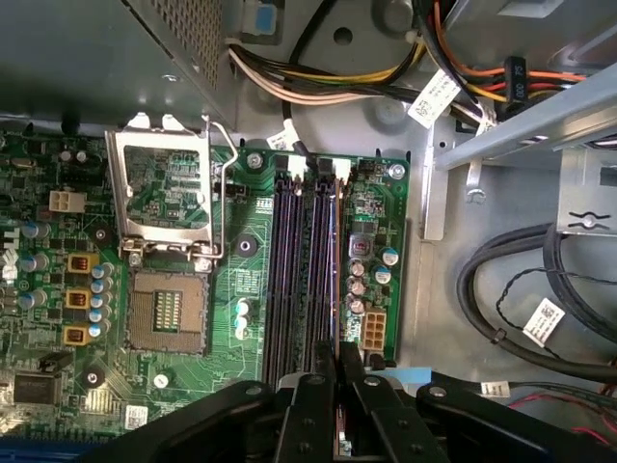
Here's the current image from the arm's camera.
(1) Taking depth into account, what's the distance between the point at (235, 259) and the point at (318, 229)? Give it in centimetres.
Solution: Around 4.6 centimetres, point to point.
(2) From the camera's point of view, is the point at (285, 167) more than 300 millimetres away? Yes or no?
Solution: no
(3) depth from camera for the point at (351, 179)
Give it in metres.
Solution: Close to 0.192 metres.
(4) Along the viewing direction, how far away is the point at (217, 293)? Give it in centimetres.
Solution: 19.6 centimetres from the camera.
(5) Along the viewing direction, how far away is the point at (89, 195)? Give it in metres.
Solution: Estimated at 0.195 metres.
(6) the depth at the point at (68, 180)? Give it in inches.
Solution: Close to 7.6 inches.
